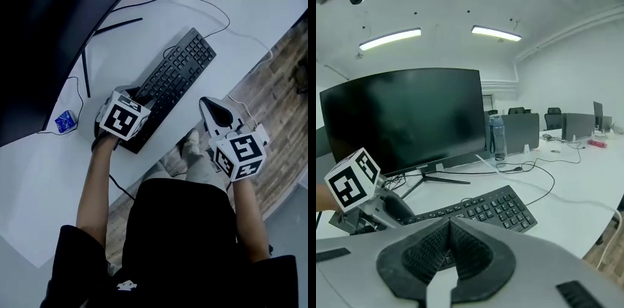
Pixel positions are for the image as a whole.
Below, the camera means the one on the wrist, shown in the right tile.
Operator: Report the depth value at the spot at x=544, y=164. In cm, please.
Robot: 55.6 centimetres from the camera.
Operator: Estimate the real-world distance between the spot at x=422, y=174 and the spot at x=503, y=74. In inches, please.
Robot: Roughly 166.6 inches in a straight line.
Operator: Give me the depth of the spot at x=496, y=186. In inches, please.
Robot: It's roughly 16.8 inches from the lens.
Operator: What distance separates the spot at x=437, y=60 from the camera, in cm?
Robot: The camera is 269.4 centimetres from the spot at x=437, y=60.
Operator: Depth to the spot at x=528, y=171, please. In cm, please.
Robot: Around 50.0 centimetres.
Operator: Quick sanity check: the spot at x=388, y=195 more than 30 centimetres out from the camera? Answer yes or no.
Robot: No
